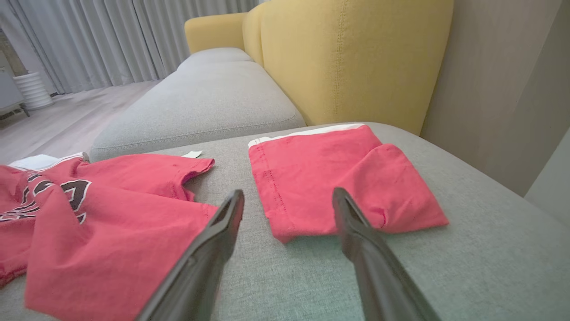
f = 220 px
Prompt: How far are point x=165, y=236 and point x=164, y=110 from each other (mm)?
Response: Roughly 532mm.

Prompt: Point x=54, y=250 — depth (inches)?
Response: Roughly 5.6in.

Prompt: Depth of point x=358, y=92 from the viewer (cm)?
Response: Roughly 52.1cm.

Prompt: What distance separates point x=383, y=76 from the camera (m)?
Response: Roughly 0.505m.

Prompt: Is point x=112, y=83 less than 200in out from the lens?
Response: Yes.

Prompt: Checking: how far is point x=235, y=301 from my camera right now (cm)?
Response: Roughly 15.1cm.

